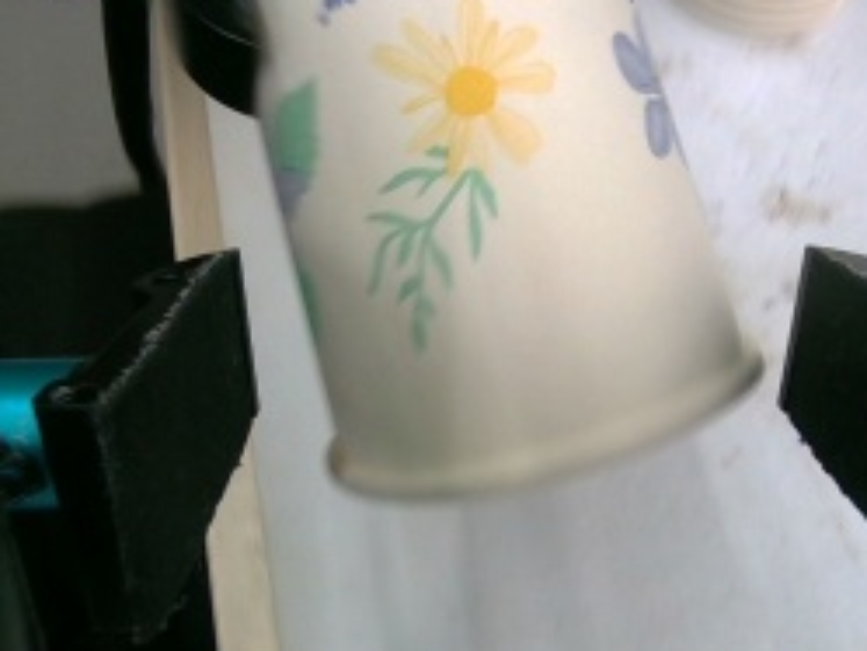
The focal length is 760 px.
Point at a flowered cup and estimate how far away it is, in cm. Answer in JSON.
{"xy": [524, 325], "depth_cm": 8.7}
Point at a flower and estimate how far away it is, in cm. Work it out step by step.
Pixel: (468, 74)
Edges: (413, 114), (537, 60)
Size in the image = √((537 − 413)² + (114 − 60)²) = 135 px
Actual size ≈ 1.6 cm
Depth = focal length × actual size ÷ size in the image = 760 × 1.6 ÷ 135 = 9.0 cm
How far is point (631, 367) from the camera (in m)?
0.087
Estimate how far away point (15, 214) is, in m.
0.362
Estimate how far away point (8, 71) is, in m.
1.228
